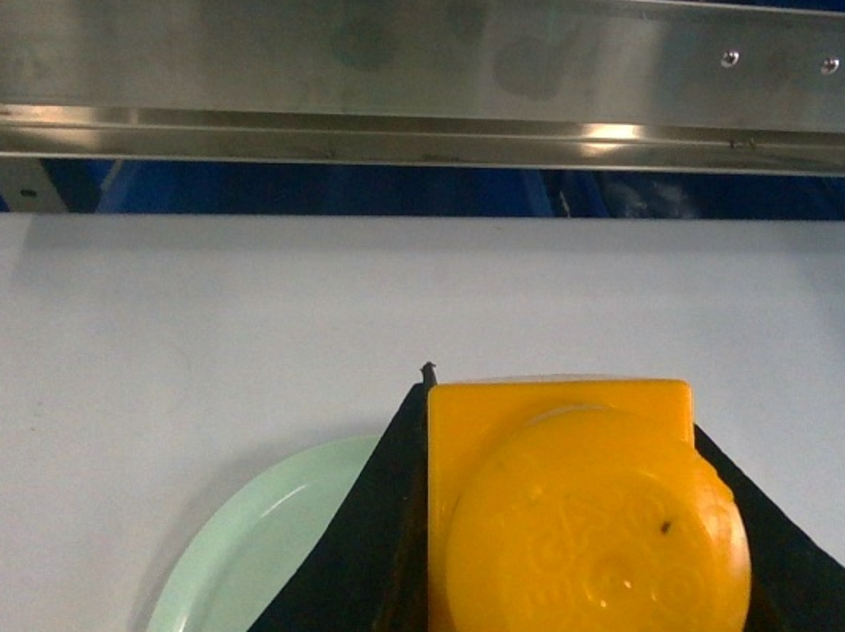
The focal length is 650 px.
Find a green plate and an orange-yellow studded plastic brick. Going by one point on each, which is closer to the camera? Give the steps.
Green plate: at (259, 537), depth ≈ 28.7 cm
Orange-yellow studded plastic brick: at (579, 513), depth ≈ 6.0 cm
Comparison: 6.0 < 28.7
Closer: orange-yellow studded plastic brick
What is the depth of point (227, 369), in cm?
35.1
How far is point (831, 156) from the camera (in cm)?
39.4
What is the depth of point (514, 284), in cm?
41.6
